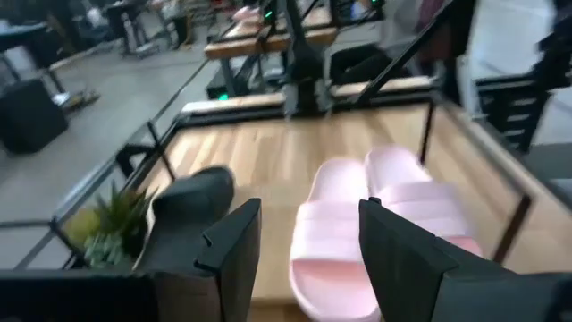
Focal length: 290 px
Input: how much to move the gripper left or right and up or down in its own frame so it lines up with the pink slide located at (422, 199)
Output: Right: 5.5 in, down: 3.7 in.
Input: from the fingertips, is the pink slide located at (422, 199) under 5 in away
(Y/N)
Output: N.
